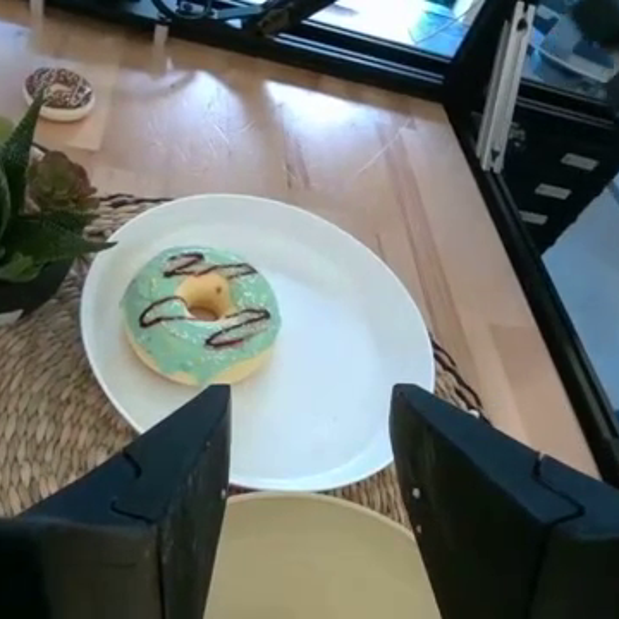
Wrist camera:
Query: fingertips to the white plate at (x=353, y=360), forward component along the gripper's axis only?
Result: 21 centimeters.
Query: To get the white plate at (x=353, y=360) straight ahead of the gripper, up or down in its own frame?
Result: Down.
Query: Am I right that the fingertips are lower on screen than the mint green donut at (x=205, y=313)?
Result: Yes.
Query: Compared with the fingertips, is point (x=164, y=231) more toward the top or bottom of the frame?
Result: Top.
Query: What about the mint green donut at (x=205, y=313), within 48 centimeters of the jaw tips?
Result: Yes.
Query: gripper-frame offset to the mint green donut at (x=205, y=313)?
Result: 4 centimeters to the left, 5 centimeters down, 18 centimeters forward.
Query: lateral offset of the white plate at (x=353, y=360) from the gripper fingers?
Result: 4 centimeters to the right.
